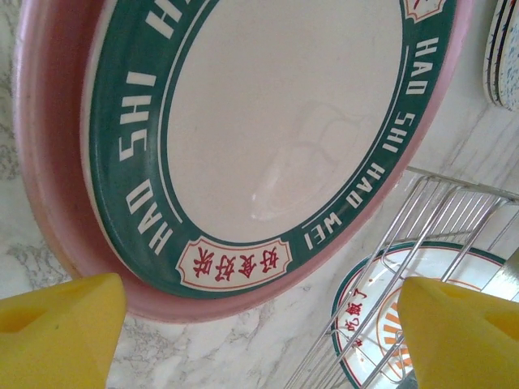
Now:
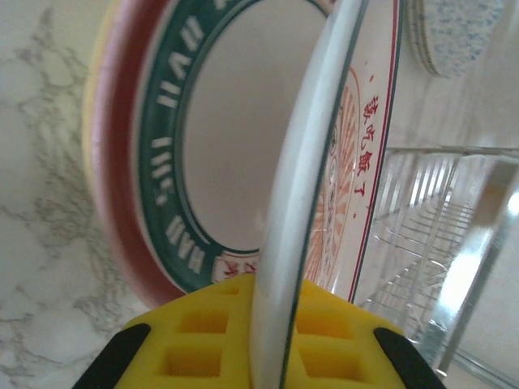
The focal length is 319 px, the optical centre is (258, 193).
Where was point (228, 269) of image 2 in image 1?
[199, 258]
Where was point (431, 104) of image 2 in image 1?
[479, 136]
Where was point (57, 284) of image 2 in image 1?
out of view
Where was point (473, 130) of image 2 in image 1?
[514, 175]
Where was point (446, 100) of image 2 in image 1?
[496, 135]
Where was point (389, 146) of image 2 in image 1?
[421, 169]
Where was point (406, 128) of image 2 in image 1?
[445, 154]
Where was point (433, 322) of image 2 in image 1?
hidden
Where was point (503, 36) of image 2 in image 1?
out of view
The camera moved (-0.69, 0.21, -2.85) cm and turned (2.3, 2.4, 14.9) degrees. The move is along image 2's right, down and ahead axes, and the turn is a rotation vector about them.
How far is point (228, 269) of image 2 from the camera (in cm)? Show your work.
In image 1: (199, 258)
Lens distortion: small
Corrected for the turn = (199, 258) rotated by (-2.3, -2.4, -14.9) degrees = (205, 287)
Disparity in x = 205 - 228 = -23 px
Pixels from centre = 205 - 258 = -53 px
Depth = (focal length * move right - pixels from centre * move ahead) / disparity = (319 * (-0.69) - (-53) * (-2.85)) / (-23) = (-220.11 - 151.05) / (-23) = -371.16 / (-23) = 16.1 cm
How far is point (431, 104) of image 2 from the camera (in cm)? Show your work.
In image 1: (479, 136)
Lens distortion: small
Corrected for the turn = (479, 136) rotated by (-2.3, -2.4, -14.9) degrees = (439, 99)
Disparity in x = 439 - 431 = 8 px, too small to triangulate
Estimated depth ~ 37.7 cm
